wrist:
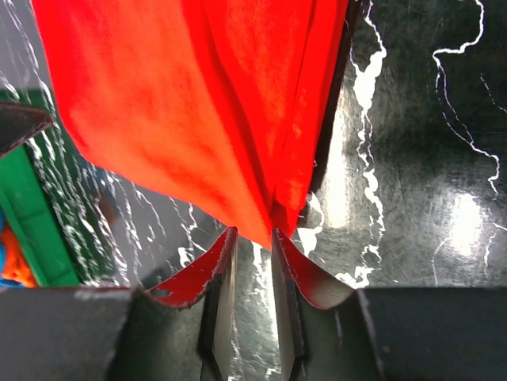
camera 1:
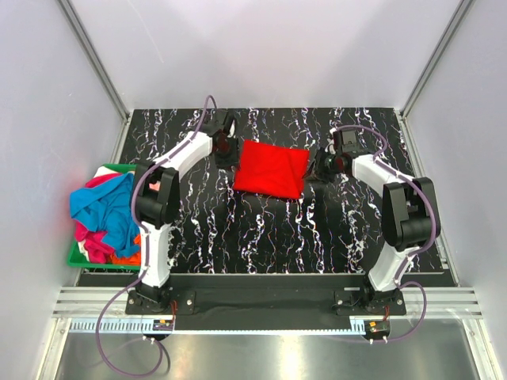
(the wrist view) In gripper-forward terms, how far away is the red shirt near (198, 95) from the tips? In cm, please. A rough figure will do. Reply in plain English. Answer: Ignoring sideways offset, the red shirt near (198, 95) is ahead of the fingertips along the tool axis by 8 cm.
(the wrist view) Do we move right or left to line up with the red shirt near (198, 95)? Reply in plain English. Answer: To grasp the red shirt near (198, 95), the jaws have to slide left.
